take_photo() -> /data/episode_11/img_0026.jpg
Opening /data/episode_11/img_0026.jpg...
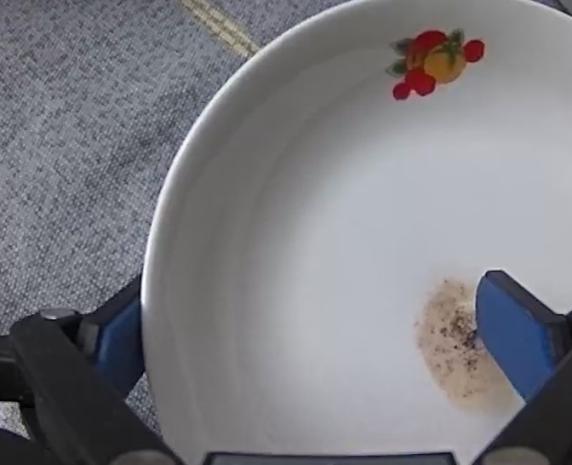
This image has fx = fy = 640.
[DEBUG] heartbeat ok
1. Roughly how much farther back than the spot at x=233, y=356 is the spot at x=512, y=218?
2.7 centimeters
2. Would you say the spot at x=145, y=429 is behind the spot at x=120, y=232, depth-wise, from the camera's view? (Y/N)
N
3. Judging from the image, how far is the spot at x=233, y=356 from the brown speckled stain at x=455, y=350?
6.0 centimeters
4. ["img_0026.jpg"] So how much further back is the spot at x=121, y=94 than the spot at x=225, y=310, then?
2.8 centimeters
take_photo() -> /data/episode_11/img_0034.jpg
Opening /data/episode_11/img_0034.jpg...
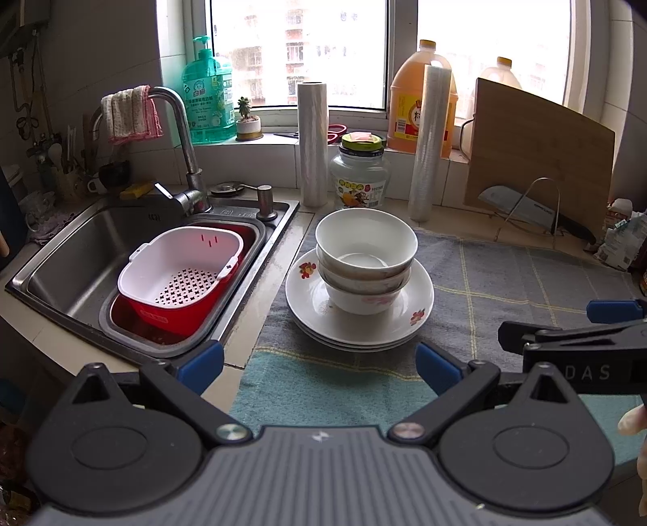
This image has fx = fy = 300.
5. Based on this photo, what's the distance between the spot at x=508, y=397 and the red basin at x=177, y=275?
58.6 centimeters
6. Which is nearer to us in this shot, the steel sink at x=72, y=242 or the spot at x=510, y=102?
the spot at x=510, y=102
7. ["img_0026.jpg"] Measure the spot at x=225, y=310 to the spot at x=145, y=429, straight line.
7.8 centimeters
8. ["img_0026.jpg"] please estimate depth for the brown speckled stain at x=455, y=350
16.7 centimeters
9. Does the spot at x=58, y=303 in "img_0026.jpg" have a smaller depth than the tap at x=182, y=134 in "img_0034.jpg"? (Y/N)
Y
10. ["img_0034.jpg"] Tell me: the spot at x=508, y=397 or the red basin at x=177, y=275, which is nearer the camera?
the spot at x=508, y=397
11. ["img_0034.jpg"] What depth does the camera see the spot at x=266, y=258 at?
47.3 centimeters
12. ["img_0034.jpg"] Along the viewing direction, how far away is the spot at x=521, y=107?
41.2 centimeters
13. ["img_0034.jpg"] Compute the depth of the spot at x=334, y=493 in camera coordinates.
4.0 centimeters
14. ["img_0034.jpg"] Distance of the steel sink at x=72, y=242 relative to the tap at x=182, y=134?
45.2 centimeters
